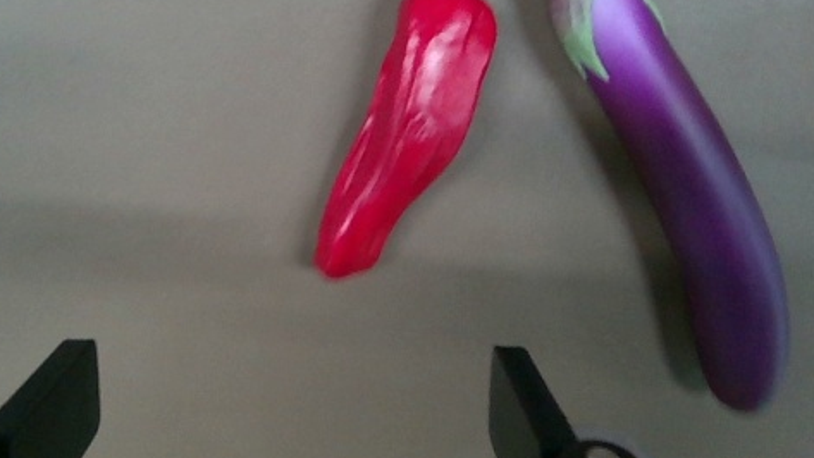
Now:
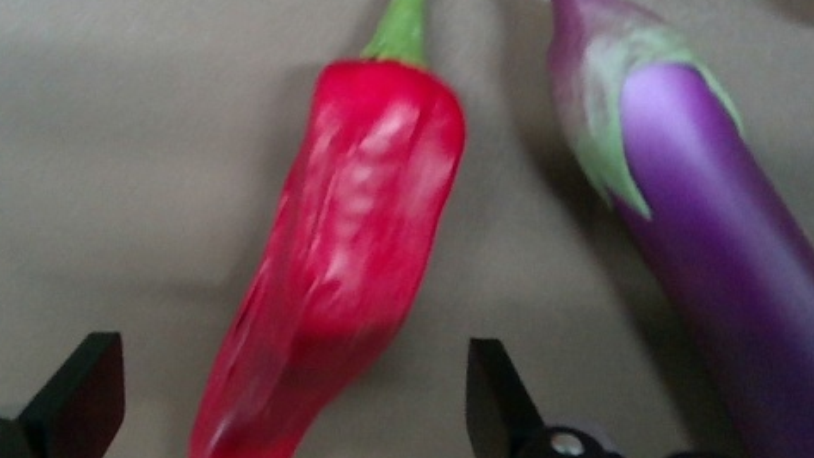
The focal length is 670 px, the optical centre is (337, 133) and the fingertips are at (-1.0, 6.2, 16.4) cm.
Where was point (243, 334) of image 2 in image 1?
[356, 162]
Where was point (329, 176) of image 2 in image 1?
[418, 57]
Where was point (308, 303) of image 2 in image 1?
[407, 132]
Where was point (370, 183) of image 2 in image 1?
[443, 61]
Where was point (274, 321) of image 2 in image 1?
[381, 148]
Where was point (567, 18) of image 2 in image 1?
out of view
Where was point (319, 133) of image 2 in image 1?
[411, 30]
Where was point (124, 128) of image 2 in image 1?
[270, 33]
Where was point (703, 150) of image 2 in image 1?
[641, 39]
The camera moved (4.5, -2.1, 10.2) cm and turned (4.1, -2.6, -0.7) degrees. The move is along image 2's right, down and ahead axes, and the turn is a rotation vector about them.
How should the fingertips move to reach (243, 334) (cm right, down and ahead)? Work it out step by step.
Match in image 1: (356, 162)
Lens distortion: small
Corrected for the turn = (356, 162) rotated by (-4.1, 2.6, 0.7) degrees = (386, 211)
Shift in x = 386 − 243 = 143 px
Pixels from centre = 386 − 337 = 49 px
Depth = (focal length × move right − pixels from centre × move ahead) ÷ shift = (670 × 4.5 − 49 × 10.2) ÷ 143 = (3015 − 499.8) ÷ 143 = 2515.2 ÷ 143 = 17.6 cm
Right of the camera = (x − centre x) × depth ÷ focal length = (243 − 337) × 17.6 ÷ 670 = -2.5 cm
Down from the camera = (y − centre y) × depth ÷ focal length = (334 − 133) × 17.6 ÷ 670 = 5.3 cm
Offset = (right, down, depth) − fingertips = (-2.5, 5.3, 17.6) − (-1.0, 6.2, 16.4) = (-1.5, -0.9, 1.2) cm
Between the fingers? maybe
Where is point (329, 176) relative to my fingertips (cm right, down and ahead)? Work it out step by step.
Match in image 1: (418, 57)
Lens distortion: small
Corrected for the turn = (418, 57) rotated by (-4.1, 2.6, 0.7) degrees = (449, 106)
Shift in x = 449 − 329 = 120 px
Pixels from centre = 449 − 337 = 112 px
Depth = (focal length × move right − pixels from centre × move ahead) ÷ shift = (670 × 4.5 − 112 × 10.2) ÷ 120 = (3015 − 1142.4) ÷ 120 = 1872.6 ÷ 120 = 15.6 cm
Right of the camera = (x − centre x) × depth ÷ focal length = (329 − 337) × 15.6 ÷ 670 = -0.2 cm
Down from the camera = (y − centre y) × depth ÷ focal length = (176 − 133) × 15.6 ÷ 670 = 1.0 cm
Offset = (right, down, depth) − fingertips = (-0.2, 1.0, 15.6) − (-1.0, 6.2, 16.4) = (0.8, -5.2, -0.8) cm
Between the fingers? no
